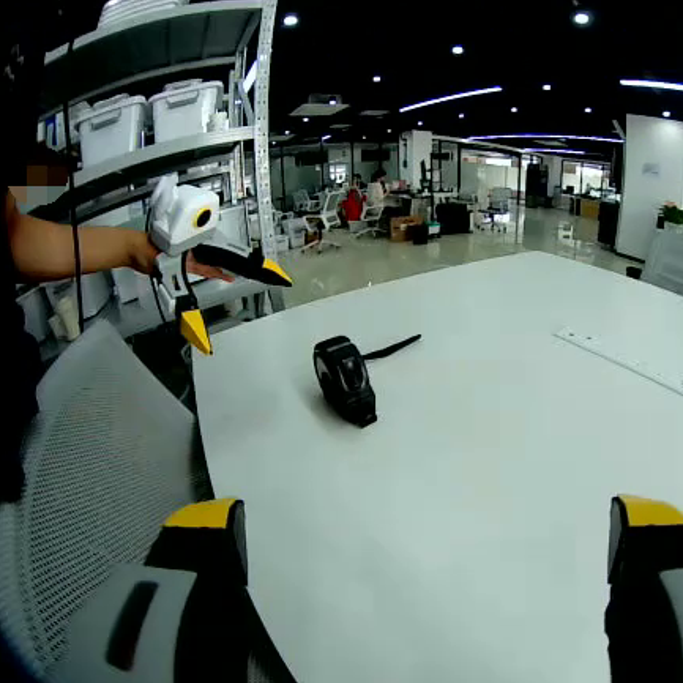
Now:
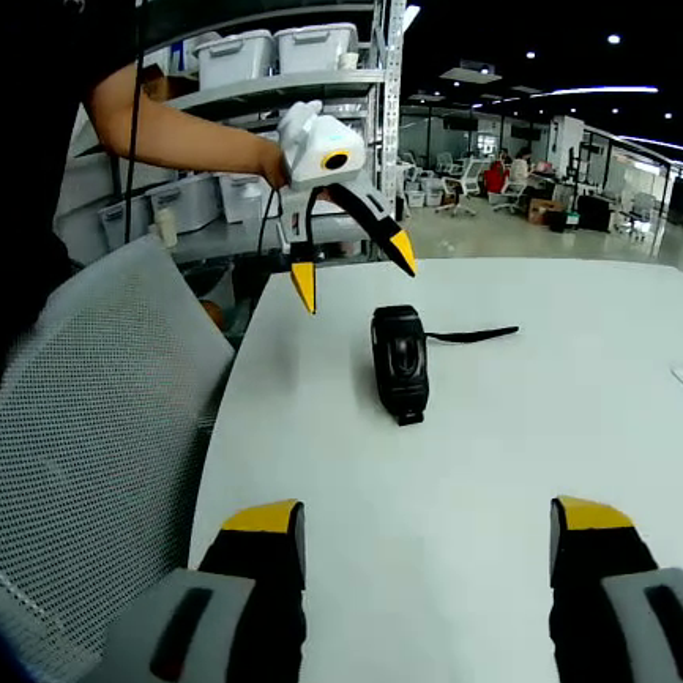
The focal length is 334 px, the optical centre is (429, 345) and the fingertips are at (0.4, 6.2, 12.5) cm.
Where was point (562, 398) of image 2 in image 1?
[473, 376]
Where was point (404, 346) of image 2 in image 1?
[351, 364]
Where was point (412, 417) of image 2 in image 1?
[370, 418]
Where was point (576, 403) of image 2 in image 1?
[486, 376]
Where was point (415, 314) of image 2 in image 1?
[348, 341]
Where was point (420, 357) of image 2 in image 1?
[363, 371]
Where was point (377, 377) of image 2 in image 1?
[327, 399]
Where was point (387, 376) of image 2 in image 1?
[341, 392]
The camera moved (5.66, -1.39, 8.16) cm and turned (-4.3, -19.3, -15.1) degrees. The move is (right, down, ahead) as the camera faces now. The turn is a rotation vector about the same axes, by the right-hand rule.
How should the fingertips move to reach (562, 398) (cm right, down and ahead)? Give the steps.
Same point in image 1: (473, 376)
Lens distortion: too large to triangulate
Depth by eye ≈ 33.9 cm
Right of the camera ≈ 14.4 cm
Down from the camera ≈ 5.7 cm
From the fingertips = (right, down, depth) − fingertips = (14.4, 5.7, 33.9) − (0.4, 6.2, 12.5) = (14.0, -0.5, 21.4) cm
Between the fingers? no
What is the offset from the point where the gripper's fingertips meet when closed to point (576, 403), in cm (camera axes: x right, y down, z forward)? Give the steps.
Same point in image 1: (486, 376)
Lens distortion: too large to triangulate
Depth by eye ≈ 33.3 cm
Right of the camera ≈ 15.9 cm
Down from the camera ≈ 6.2 cm
From the fingertips = (right, down, depth) − fingertips = (15.9, 6.2, 33.3) − (0.4, 6.2, 12.5) = (15.5, 0.0, 20.8) cm
Between the fingers? no
